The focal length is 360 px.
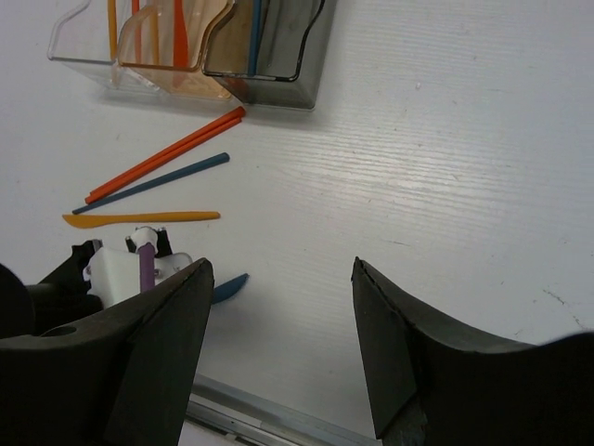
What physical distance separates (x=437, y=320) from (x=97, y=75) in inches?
15.24

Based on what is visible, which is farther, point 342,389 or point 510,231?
point 342,389

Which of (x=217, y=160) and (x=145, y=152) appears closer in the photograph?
(x=217, y=160)

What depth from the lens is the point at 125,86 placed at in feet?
1.232

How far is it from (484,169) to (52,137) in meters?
0.440

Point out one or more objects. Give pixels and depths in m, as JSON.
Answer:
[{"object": "orange knife", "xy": [139, 218], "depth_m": 0.361}, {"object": "blue stick", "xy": [153, 184], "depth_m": 0.358}]

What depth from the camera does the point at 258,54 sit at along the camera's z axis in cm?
33.7

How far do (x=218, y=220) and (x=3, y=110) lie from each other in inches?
12.65

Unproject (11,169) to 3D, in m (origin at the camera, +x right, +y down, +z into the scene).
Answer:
(-0.332, -0.069, 0.417)

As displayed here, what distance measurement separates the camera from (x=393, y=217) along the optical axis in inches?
11.52

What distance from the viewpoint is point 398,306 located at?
0.094 metres

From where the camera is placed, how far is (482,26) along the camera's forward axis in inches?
11.23

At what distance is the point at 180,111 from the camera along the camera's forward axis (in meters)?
0.358

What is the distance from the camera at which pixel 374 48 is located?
30.8 centimetres

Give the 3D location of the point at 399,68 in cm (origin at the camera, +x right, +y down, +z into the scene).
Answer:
(8.5, -13.4, 30.1)

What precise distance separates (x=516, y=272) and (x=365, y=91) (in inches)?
7.32

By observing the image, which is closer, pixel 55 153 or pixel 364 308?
pixel 364 308

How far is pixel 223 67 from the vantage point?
0.299 meters
